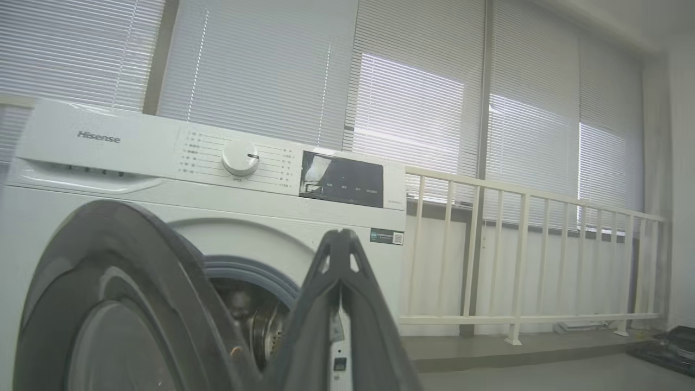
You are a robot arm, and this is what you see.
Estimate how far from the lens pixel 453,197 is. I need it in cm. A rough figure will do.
137
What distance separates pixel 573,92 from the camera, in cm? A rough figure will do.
168
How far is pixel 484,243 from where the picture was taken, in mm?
1411
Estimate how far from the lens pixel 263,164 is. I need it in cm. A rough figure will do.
43
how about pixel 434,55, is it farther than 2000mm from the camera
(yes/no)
no
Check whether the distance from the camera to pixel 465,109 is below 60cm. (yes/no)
no
